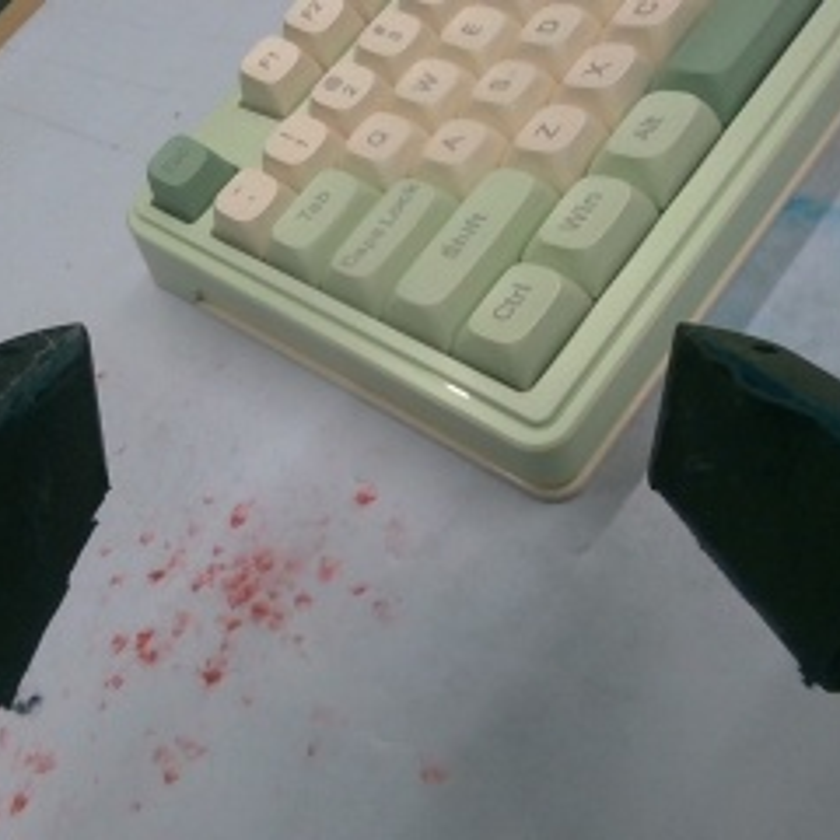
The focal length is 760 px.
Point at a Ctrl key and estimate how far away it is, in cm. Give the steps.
Position in the image: (194, 169)
Edges: (160, 209), (207, 148)
Span in the image = √((207 − 160)² + (209 − 148)²) = 77 px
Physical span ≈ 2.0 cm
Distance from the camera = focal length × physical span / span in the image = 760 × 2.0 / 77 = 19.7 cm
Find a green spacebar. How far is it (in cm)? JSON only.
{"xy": [740, 40], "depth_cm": 15.2}
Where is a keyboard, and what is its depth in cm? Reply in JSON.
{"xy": [481, 183], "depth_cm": 16.0}
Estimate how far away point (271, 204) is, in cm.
17.9
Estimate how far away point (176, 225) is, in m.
0.198
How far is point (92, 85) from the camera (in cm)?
32.3
